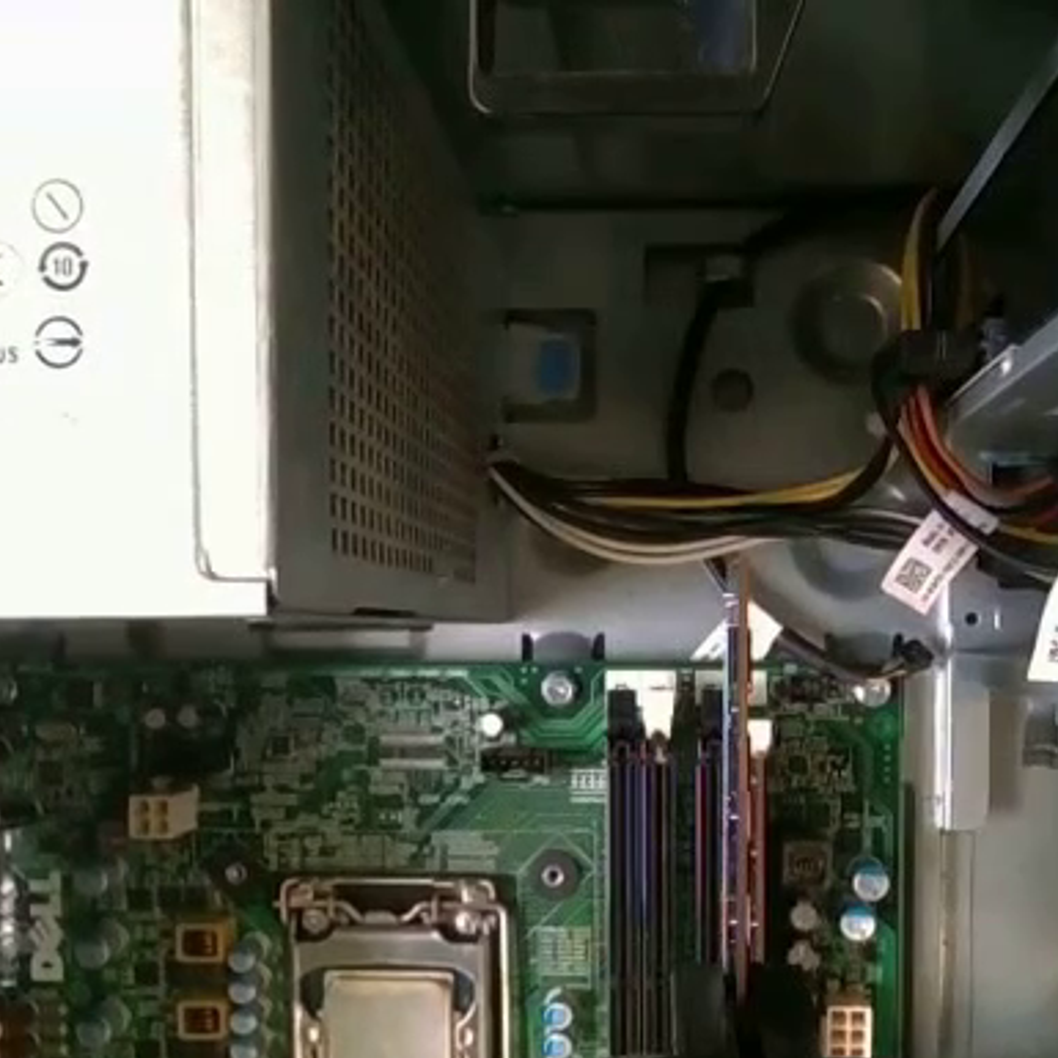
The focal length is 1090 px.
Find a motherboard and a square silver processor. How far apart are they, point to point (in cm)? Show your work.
Motherboard: at (185, 919), depth ≈ 25.2 cm
Square silver processor: at (386, 1018), depth ≈ 25.2 cm
Offset in the image plane ≈ 5.2 cm
Depth offset = 25.2 - 25.2 = 0.0 cm
Distance = √(offset in the image plane² + depth offset²) = √(5.2² + 0.0²) = 5.2 cm
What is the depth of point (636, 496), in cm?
24.5
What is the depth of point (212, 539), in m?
0.11
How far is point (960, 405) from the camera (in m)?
0.20
